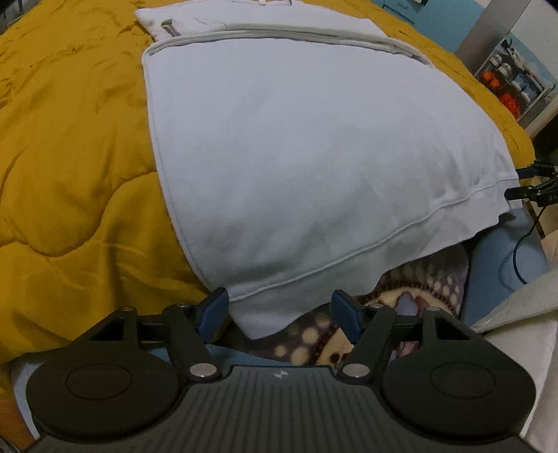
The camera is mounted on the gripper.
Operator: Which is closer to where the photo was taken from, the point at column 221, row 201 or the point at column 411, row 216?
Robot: the point at column 221, row 201
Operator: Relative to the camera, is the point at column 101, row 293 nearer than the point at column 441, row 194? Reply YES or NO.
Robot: YES
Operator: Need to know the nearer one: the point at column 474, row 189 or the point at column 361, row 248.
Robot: the point at column 361, row 248
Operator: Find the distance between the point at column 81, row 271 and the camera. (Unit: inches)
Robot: 4.5 inches
